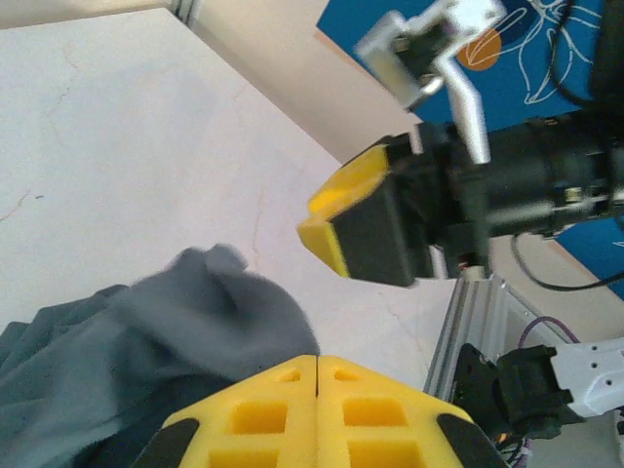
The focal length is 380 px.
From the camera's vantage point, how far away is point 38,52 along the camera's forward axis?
0.479m

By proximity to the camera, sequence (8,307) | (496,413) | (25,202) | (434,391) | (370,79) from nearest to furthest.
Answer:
(8,307) → (25,202) → (496,413) → (434,391) → (370,79)

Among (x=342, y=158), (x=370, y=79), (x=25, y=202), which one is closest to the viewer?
(x=25, y=202)

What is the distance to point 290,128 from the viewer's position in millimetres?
659

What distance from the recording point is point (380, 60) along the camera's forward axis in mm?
168

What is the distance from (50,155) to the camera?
0.412 m

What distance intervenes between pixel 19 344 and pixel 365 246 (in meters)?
0.282

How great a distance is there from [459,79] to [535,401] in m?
0.381

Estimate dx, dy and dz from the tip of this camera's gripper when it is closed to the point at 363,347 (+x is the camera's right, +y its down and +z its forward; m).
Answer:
(0.062, 0.109, 0.388)

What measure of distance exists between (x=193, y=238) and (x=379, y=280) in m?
0.300

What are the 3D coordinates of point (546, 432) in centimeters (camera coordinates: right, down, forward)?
(24.7, 21.0, 40.1)

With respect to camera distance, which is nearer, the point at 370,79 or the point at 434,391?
the point at 434,391

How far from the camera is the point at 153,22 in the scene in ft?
2.062

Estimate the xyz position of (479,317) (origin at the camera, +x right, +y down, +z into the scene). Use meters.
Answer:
(0.276, 0.139, 0.633)

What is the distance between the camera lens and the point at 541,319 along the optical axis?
0.709 meters

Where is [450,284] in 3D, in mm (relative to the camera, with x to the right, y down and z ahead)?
(233, 86, 645)

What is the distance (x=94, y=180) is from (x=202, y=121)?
0.191 metres

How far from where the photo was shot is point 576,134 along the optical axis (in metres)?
0.180

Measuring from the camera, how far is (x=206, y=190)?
1.621 ft

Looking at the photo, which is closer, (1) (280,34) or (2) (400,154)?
(2) (400,154)

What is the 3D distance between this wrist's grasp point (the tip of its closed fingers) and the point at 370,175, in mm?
156

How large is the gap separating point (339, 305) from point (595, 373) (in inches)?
10.98

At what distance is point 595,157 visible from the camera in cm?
17.5

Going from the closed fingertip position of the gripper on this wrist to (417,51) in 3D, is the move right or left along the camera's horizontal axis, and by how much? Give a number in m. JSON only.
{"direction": "right", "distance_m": 0.043}

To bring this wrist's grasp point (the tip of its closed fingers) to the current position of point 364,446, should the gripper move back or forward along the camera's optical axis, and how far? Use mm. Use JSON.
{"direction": "back", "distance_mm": 35}

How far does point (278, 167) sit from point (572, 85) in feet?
1.409

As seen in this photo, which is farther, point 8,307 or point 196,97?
point 196,97
